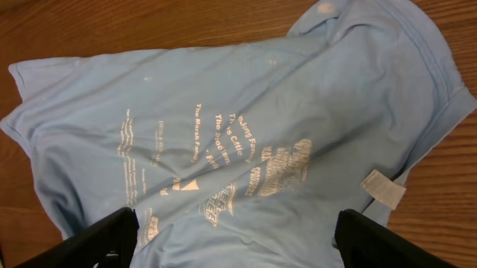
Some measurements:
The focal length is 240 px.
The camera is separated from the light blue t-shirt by 12.6 inches.
